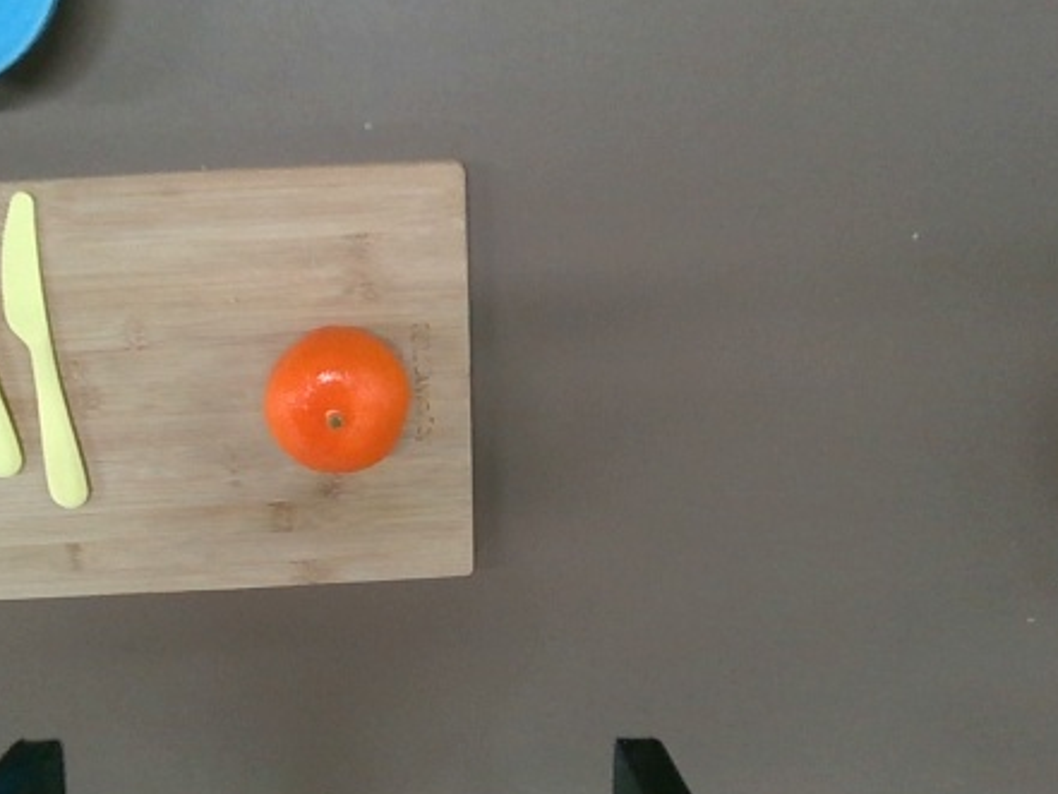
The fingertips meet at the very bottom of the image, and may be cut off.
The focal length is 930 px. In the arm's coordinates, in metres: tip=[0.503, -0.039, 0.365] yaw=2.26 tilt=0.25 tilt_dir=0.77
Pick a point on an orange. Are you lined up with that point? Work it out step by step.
Orange: at (337, 392)
Going straight down, the gripper lands at: (366, 306)
Error right in the image ≈ -0.014 m
Error up in the image ≈ -0.030 m
Image right, in the arm's axes = (cos(yaw), sin(yaw)) = (cos(2.26), sin(2.26)) = (-0.636, 0.772)
Image up, in the arm's axes = (-sin(yaw), cos(yaw)) = (-0.772, -0.636)
Move = error right × image right + error up × image up = -0.014 × (-0.636, 0.772) + (-0.030) × (-0.772, -0.636) = (0.032, 0.008) m
Target = tip + move = (0.503, -0.039) + (0.032, 0.008) = (0.535, -0.031) m
Length of the move = √(0.032² + 0.008²) = 0.033 m
Lined up (within 0.02 m)? 0.033 ≥ 0.02, so no
